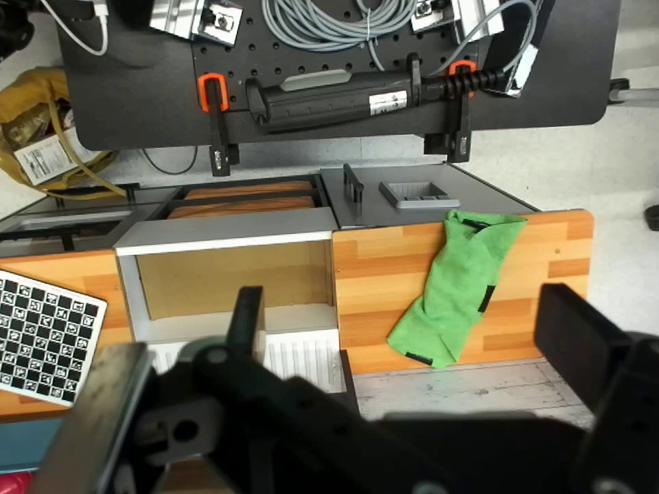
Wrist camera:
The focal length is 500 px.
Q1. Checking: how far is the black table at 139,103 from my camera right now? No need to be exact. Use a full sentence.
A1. The z-distance from the camera to the black table at 139,103 is 0.71 meters.

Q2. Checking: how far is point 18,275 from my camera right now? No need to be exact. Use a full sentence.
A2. The z-distance from the camera to point 18,275 is 0.75 meters.

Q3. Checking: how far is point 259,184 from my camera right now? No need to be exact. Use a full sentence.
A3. The z-distance from the camera to point 259,184 is 1.21 meters.

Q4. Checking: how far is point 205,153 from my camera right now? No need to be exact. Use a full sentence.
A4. The z-distance from the camera to point 205,153 is 1.27 meters.

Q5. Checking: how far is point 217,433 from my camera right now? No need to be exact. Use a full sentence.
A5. The z-distance from the camera to point 217,433 is 0.11 meters.

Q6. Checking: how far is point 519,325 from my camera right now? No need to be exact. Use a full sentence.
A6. The z-distance from the camera to point 519,325 is 0.79 meters.

